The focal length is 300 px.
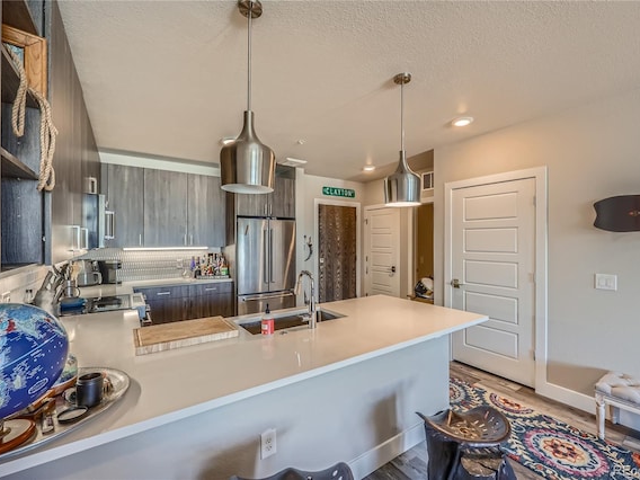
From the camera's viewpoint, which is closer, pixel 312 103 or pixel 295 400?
pixel 295 400

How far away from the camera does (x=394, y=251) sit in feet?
16.5

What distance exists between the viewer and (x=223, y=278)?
13.9ft

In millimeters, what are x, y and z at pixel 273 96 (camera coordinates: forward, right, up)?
(2294, -353, 1093)

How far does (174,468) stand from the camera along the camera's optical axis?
122cm

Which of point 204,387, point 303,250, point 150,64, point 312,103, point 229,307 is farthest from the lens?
point 303,250

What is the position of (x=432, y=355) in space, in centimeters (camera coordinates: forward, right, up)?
(218, 82, -84)

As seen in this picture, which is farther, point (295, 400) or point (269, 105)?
point (269, 105)

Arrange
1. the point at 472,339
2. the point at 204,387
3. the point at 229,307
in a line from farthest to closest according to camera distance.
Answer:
the point at 229,307 → the point at 472,339 → the point at 204,387

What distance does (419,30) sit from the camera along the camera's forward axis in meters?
1.57

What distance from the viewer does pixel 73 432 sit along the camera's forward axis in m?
0.89

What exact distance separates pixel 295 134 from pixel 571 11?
2.27 m

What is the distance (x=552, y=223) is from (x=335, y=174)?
3.17 metres

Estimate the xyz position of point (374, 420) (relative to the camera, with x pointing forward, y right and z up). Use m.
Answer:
(1.86, 0.34, -1.12)

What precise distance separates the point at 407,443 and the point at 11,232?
7.75ft

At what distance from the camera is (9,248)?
1.05 m

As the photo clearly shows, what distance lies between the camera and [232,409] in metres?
1.35

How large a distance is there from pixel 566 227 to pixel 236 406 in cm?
288

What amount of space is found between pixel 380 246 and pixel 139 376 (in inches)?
177

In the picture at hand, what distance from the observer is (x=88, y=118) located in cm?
252

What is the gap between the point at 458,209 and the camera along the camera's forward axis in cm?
332

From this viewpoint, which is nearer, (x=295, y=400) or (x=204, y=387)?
(x=204, y=387)

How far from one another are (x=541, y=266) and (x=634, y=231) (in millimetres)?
670
